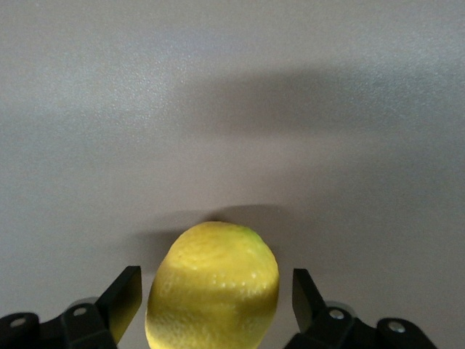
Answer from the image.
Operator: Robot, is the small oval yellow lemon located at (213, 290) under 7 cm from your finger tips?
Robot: Yep.
